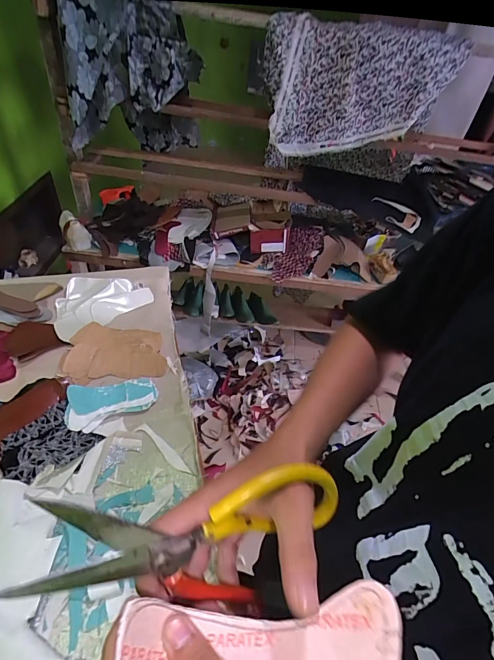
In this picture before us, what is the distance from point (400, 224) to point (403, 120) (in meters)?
0.32

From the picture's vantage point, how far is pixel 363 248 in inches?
57.33

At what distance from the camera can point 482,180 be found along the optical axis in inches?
45.98

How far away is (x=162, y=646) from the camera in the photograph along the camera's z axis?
19.6 centimetres

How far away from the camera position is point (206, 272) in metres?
1.32

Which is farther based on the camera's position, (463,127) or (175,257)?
(463,127)

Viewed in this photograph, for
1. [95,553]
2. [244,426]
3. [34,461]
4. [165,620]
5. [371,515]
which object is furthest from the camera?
[244,426]

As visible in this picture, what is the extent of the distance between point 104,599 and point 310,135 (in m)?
1.17

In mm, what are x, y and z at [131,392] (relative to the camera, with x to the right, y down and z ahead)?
(-242, 130, 773)

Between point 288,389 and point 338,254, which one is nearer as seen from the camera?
point 338,254

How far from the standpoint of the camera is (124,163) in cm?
129.7

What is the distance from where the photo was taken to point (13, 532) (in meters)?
0.58

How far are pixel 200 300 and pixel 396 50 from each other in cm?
108.2

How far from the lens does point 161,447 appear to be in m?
0.73

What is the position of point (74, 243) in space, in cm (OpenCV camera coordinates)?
(-59.2, -29.6, 126.0)

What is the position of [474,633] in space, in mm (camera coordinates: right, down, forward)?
(126, 168, 205)

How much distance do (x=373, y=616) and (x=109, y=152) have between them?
1388 mm

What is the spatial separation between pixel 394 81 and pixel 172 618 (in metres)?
1.20

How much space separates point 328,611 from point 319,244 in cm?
127.8

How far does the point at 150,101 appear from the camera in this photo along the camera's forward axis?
0.99 meters

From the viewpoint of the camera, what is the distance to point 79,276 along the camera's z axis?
0.94 meters

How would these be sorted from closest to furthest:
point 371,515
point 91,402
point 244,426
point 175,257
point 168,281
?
1. point 371,515
2. point 91,402
3. point 168,281
4. point 175,257
5. point 244,426

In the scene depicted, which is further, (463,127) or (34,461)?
(463,127)
